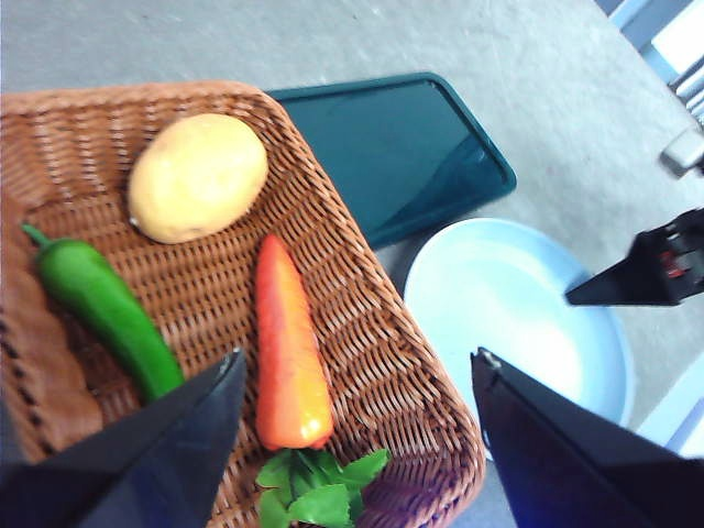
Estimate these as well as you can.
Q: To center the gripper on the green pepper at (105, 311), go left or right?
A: Left.
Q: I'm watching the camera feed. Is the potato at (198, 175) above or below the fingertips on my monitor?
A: Above.
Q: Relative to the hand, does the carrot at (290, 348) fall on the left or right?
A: Left.
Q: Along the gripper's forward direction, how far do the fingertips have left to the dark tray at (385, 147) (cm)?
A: 35.5 centimetres.
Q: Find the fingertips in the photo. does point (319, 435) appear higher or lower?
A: Lower.
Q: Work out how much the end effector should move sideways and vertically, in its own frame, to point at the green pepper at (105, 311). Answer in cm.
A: 12.7 centimetres left, then 3.8 centimetres down.
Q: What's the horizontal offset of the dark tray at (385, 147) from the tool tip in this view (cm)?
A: 2.3 centimetres right.
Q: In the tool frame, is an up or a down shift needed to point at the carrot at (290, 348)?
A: Down.
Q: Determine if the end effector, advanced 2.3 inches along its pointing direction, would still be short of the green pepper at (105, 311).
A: Yes.
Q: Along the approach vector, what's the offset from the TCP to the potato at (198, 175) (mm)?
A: 163 millimetres.
